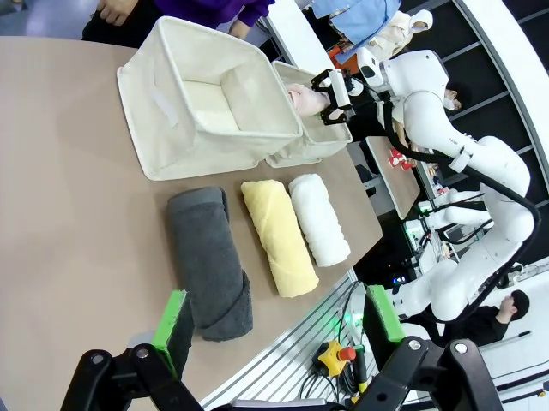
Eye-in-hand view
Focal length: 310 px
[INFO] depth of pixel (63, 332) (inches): 10.5
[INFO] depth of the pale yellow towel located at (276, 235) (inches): 21.2
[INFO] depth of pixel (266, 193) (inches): 21.6
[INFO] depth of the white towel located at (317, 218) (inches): 26.1
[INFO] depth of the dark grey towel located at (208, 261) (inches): 15.3
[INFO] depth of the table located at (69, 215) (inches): 12.7
